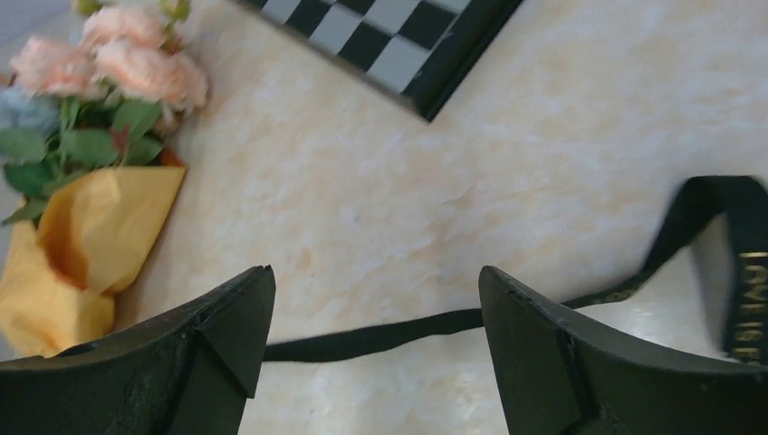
(1) Assuming the yellow-orange paper at (75,260) stays put, should the bouquet be carried down or up in the picture to reach it?
Solution: Down.
(2) answer left or right: which way must the yellow-orange paper at (75,260) move to be horizontally centred in the image?
Solution: Right.
(3) Quick question: if the gripper goes left, does it move toward the bouquet? (Y/N)
Solution: Y.
